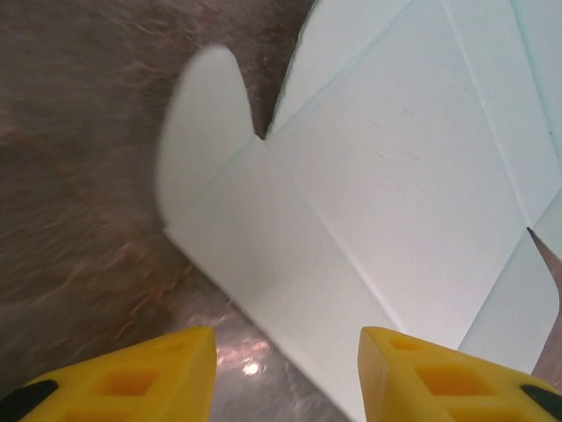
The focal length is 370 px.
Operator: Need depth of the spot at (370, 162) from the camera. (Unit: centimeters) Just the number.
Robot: 13.6
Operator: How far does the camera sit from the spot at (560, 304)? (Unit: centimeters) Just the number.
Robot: 25.9
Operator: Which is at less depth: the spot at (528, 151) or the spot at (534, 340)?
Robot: spot at (528, 151)
